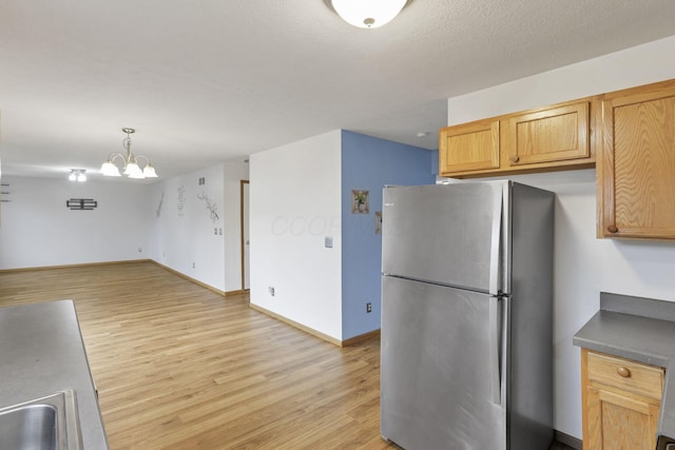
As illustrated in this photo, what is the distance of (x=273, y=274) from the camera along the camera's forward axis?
465cm

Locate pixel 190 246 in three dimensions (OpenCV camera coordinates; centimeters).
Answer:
(-307, 44, 707)

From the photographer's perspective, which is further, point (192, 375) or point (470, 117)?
point (192, 375)

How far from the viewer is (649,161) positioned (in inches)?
62.6

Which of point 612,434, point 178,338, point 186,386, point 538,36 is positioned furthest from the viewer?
point 178,338

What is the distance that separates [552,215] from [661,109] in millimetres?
754

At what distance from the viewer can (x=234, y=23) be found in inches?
64.0

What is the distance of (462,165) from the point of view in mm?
2299

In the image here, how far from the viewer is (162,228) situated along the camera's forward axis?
28.6 ft

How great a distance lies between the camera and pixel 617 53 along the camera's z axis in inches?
74.3

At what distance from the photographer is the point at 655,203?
1.57 m

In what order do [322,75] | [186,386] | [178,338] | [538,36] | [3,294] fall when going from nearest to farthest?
[538,36]
[322,75]
[186,386]
[178,338]
[3,294]

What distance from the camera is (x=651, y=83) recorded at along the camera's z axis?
5.53ft

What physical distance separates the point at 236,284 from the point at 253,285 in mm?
960

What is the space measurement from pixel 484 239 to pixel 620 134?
84 cm

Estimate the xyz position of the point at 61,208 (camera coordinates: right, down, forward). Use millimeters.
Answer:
(-7019, -429, 8609)

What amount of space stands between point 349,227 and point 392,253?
63.1 inches

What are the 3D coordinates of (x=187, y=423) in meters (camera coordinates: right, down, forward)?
(-1.03, 1.35, 2.31)

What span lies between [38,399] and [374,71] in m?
2.20

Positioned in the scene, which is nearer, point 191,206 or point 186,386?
point 186,386

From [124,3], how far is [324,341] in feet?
10.9

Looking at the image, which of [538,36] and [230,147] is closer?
[538,36]

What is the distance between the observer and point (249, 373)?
3.02 meters
